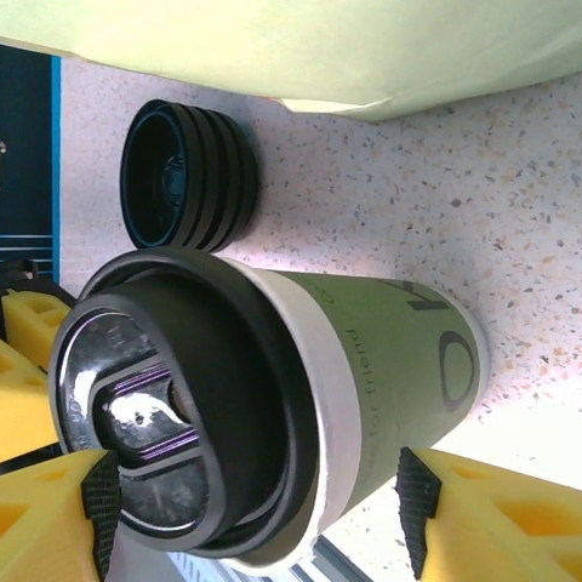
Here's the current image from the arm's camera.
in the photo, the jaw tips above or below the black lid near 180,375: Below.
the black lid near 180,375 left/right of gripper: Left.
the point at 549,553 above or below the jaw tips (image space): Below.
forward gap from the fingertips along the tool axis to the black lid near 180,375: 0.015 m.
